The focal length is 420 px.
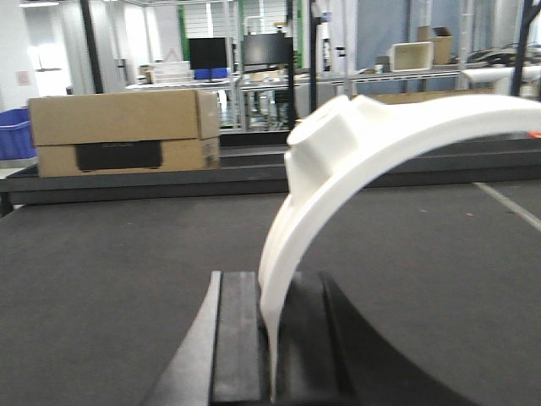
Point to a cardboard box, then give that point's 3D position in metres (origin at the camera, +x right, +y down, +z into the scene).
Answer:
(128, 130), at (-0.382, -0.160, 1.151)

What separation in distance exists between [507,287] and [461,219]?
0.863ft

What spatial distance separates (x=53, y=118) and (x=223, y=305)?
4.002 feet

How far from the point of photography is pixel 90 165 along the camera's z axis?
1.179m

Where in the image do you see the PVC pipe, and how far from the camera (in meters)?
(355, 169), 0.083 meters

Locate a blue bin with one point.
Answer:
[15,134]

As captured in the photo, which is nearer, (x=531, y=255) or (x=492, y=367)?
(x=492, y=367)

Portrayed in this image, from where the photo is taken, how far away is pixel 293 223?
0.282 ft

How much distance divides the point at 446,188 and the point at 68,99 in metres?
1.033

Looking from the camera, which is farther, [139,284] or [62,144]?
[62,144]

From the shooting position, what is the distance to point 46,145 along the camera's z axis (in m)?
1.158

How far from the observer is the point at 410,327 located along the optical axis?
573 mm

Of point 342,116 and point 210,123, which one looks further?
point 210,123

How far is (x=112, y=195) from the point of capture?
1158 millimetres

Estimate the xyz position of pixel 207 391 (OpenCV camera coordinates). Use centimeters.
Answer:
(-1.0, 3.5, 7.3)

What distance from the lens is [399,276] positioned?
0.696 meters

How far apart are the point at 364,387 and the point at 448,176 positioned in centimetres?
114.3

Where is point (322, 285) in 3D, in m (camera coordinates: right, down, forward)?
(0.013, 0.023, 0.100)

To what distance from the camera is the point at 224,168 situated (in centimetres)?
114.4

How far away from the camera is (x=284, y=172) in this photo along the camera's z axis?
44.63 inches
